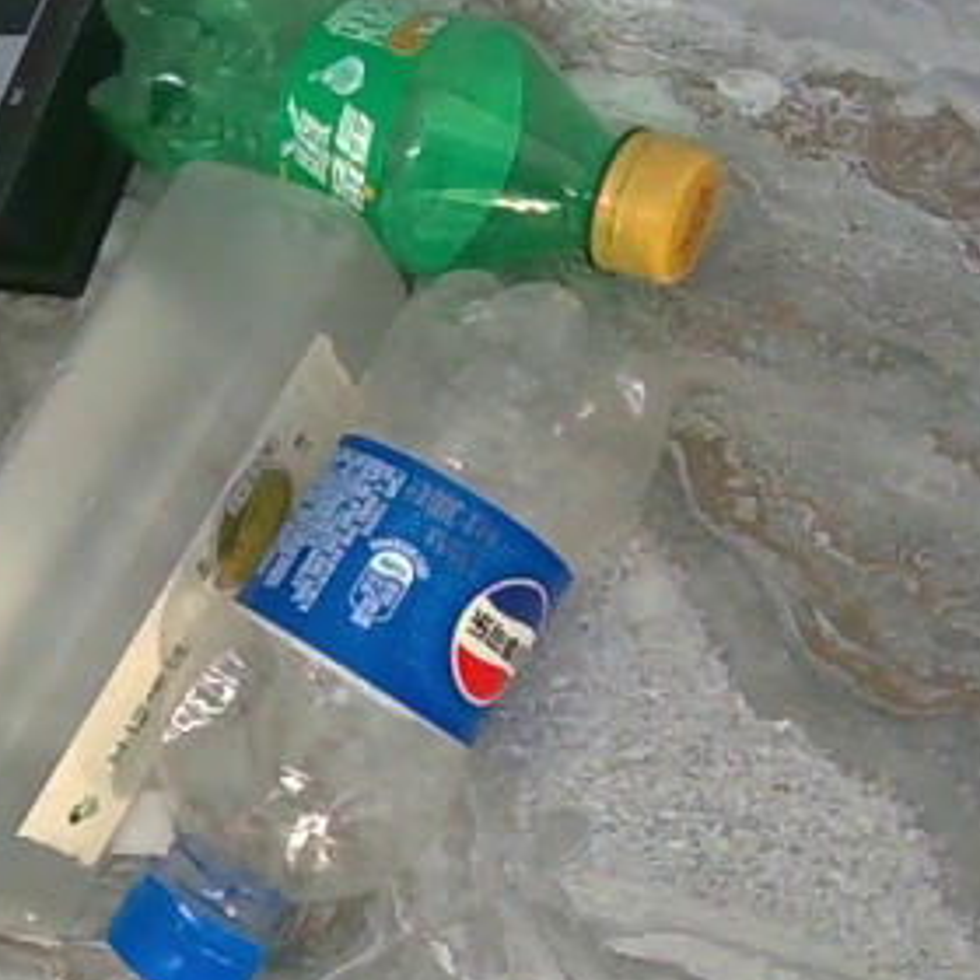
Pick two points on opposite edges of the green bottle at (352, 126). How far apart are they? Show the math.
Physical size ≈ 14.9 cm
Edge pixels: (121, 71), (710, 211)
Size in the image = √((710 - 121)² + (211 - 71)²) = 605 px
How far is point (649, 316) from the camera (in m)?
0.326
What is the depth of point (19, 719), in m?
0.275
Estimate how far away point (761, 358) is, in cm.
31.2
